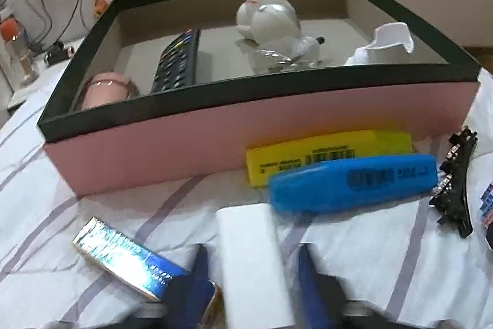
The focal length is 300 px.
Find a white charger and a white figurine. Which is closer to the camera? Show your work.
White charger: at (251, 279), depth ≈ 8.7 cm
White figurine: at (267, 18), depth ≈ 22.8 cm
Depths: 8.7 < 22.8
Closer to the camera: white charger
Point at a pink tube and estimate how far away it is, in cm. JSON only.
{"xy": [106, 89], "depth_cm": 16.6}
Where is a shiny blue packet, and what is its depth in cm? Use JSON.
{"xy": [130, 259], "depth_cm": 12.7}
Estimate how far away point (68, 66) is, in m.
0.17
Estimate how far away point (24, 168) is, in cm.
18.5
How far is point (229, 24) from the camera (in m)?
0.31
